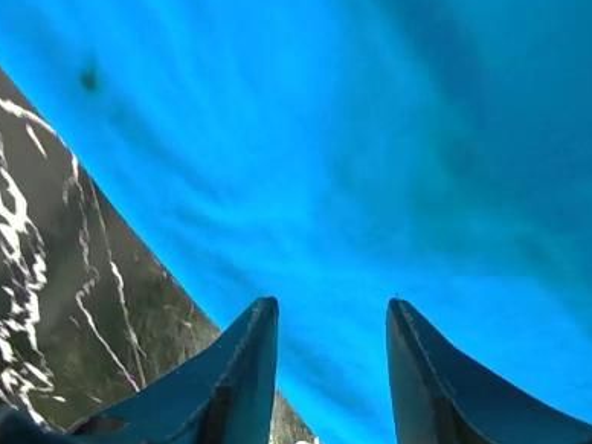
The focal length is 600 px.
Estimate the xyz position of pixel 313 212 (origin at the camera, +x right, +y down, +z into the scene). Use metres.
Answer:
(0.005, -0.003, 0.177)

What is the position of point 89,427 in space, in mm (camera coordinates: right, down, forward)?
(-25, 25, 74)

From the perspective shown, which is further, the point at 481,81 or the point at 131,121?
the point at 131,121

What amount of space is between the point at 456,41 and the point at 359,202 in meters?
0.052

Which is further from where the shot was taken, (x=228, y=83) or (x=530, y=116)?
(x=228, y=83)

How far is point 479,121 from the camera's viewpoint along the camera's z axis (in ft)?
0.470

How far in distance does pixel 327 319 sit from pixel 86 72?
10.8 cm

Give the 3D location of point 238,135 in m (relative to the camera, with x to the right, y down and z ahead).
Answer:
(-0.016, -0.025, 0.176)

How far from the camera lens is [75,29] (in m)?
0.183

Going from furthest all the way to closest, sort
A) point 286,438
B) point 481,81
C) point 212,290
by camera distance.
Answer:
point 286,438 > point 212,290 > point 481,81

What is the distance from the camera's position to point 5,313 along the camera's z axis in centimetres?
28.3

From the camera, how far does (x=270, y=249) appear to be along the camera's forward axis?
0.626 ft

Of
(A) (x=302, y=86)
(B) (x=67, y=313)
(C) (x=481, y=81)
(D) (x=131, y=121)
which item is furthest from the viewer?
(B) (x=67, y=313)

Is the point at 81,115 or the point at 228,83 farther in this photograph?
the point at 81,115

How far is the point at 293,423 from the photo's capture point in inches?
9.05

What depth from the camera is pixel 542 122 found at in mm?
137

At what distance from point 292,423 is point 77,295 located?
103 millimetres

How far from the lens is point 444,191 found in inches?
6.13

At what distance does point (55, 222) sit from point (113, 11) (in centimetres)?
9.6

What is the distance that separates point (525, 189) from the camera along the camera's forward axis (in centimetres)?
14.6

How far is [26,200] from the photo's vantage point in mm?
239

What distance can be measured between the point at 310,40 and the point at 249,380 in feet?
0.297

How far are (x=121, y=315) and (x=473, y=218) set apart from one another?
0.152m
